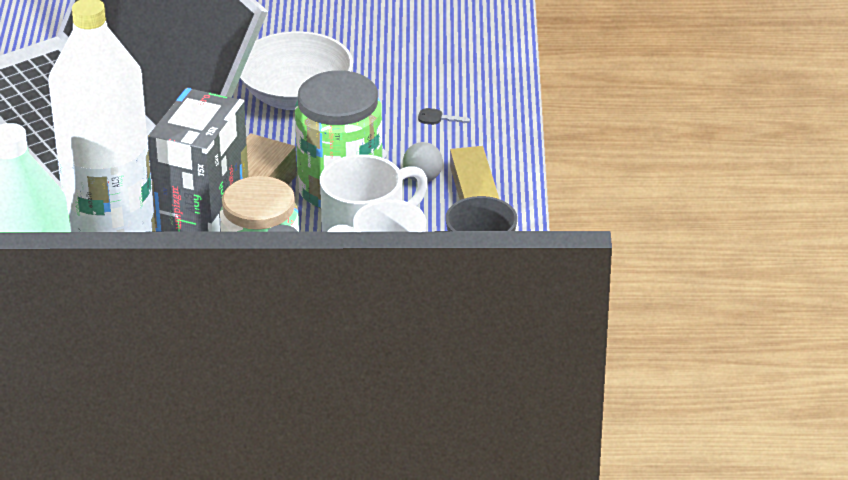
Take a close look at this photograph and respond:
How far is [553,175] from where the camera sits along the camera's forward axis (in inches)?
158.53

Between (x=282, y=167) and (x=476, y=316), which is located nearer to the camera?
(x=476, y=316)

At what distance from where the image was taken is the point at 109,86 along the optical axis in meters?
2.33

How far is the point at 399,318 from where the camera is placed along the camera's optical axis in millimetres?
1839

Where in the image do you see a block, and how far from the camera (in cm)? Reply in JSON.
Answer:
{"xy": [472, 172], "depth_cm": 259.5}

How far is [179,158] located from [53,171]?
0.25 metres

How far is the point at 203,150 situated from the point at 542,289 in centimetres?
67.0

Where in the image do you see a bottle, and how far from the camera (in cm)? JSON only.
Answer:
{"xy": [101, 129], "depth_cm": 235.2}

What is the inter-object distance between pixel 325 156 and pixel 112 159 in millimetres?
252

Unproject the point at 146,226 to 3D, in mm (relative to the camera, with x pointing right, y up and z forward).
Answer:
(-275, 13, 2452)

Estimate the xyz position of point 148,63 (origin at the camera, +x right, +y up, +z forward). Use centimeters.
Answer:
(-29.9, 19.2, 268.8)

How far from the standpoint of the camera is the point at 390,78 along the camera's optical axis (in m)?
2.77

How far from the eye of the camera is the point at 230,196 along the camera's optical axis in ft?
7.84

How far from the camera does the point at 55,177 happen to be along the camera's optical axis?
2610mm

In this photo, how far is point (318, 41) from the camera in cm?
277.1

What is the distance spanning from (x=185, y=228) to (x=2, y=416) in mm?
603

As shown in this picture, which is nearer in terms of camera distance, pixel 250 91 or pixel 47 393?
pixel 47 393

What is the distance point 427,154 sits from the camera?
2.59 metres

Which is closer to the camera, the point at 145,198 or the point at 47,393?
the point at 47,393
